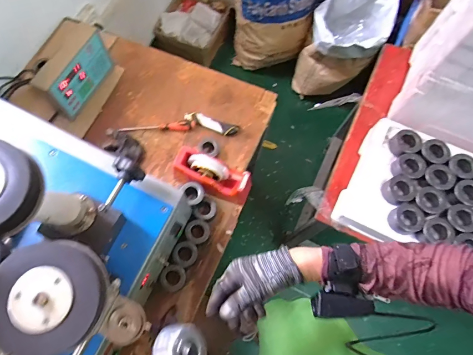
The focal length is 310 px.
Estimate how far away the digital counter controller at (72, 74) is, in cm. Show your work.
Endpoints: (99, 29), (48, 95)
True size ≈ 23.8 cm
Size in pixels = √((99 − 48)² + (95 − 29)²) = 83 px
Depth = focal length × true size / size in pixels = 310 × 23.8 / 83 = 88.9 cm
